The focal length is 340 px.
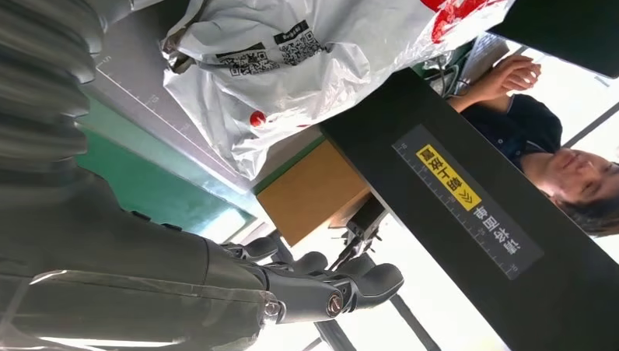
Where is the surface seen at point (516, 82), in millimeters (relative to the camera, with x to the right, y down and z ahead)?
(508, -227, 810)

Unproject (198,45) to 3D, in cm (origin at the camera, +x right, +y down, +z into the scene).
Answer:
(-6.8, -8.0, 20.6)

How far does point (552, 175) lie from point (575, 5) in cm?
54.9

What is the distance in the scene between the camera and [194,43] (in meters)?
0.21

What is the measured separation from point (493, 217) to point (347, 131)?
200 millimetres

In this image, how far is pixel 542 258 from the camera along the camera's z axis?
0.35m

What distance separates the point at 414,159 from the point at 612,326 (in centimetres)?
25.3

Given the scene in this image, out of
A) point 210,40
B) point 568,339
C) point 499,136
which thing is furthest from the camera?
point 499,136

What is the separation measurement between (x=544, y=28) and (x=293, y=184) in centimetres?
45.7

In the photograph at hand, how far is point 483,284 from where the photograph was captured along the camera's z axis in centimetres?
35.6

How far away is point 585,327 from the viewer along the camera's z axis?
0.33 meters

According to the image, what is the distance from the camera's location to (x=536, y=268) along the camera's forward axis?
349 millimetres

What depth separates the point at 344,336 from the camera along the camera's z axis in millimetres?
2759

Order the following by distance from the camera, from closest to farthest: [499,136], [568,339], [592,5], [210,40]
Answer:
[210,40]
[568,339]
[592,5]
[499,136]

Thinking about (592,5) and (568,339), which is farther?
(592,5)

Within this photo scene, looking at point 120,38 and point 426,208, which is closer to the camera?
point 120,38

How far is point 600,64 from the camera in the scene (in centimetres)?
45.2

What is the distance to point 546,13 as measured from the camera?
1.644 feet

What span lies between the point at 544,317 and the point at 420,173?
0.640 ft

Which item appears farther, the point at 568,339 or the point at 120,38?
the point at 568,339

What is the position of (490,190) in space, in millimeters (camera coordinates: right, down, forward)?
(208, 17, 381)

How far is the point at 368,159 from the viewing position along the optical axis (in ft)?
1.39

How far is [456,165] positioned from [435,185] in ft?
0.11
